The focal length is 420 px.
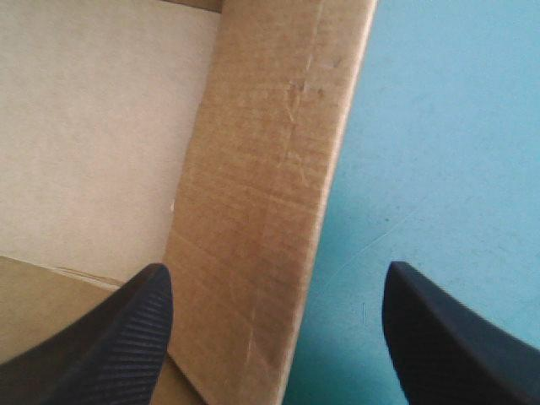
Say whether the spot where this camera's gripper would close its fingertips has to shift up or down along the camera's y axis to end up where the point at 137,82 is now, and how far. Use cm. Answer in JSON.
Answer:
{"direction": "up", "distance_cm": 9.3}

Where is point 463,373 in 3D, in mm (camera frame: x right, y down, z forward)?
(34, 34, 75)

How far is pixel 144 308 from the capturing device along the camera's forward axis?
0.318ft

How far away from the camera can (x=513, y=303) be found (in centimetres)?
24.4

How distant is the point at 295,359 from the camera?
246 mm

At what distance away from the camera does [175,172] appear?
25.1cm

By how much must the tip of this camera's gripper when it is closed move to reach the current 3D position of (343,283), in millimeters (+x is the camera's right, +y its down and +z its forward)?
(43, 27, 125)

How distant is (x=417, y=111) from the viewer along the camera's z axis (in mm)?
250

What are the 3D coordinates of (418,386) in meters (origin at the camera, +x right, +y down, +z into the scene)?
(0.034, 0.046, 0.094)

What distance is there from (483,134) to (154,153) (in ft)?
0.640

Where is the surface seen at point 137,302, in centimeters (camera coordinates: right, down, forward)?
(-2.9, 2.7, 9.4)

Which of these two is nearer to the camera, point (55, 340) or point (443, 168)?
point (55, 340)

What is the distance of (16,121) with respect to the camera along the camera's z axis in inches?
10.01

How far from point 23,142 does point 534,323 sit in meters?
0.320

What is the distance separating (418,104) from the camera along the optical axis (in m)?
0.250

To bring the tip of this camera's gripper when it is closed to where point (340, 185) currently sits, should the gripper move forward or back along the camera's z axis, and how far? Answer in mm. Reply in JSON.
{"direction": "forward", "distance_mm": 127}

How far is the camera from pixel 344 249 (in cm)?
24.8

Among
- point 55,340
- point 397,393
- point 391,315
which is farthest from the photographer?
point 397,393

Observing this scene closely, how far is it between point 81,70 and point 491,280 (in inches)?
10.75

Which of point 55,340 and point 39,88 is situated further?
point 39,88

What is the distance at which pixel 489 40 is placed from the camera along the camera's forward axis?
0.816 feet

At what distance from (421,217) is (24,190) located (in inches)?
9.37

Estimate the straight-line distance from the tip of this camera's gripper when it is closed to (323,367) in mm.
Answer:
147

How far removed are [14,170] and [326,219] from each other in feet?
0.624

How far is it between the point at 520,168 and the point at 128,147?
23.2cm

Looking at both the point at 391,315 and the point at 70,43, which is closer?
the point at 391,315

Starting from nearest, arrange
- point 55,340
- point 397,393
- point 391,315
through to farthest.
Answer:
point 55,340
point 391,315
point 397,393
